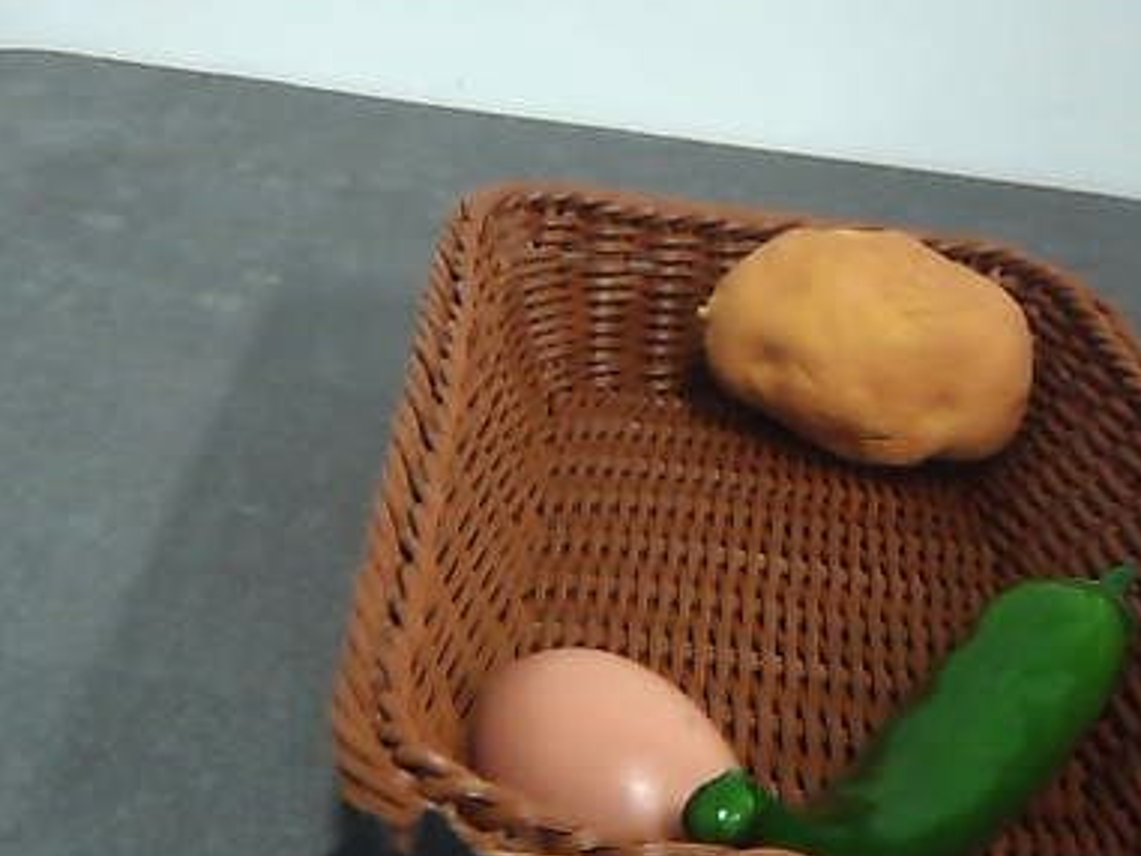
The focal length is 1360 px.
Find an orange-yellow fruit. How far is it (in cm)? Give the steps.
Location: (866, 345)
Opposite edges: (732, 267), (1020, 427)
Apparent span = √((1020 − 732)² + (427 − 267)²) = 329 px
True span ≈ 9.2 cm
Distance from the camera = focal length × true span ÷ apparent span = 1360 × 9.2 ÷ 329 = 38.0 cm
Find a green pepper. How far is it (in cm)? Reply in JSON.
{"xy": [965, 734], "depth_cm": 26.6}
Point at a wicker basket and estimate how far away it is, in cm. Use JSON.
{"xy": [531, 438], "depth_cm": 38.7}
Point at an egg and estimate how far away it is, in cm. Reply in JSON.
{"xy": [597, 740], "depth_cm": 24.1}
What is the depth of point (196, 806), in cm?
27.9
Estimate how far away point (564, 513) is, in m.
0.37
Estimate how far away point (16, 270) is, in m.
0.48
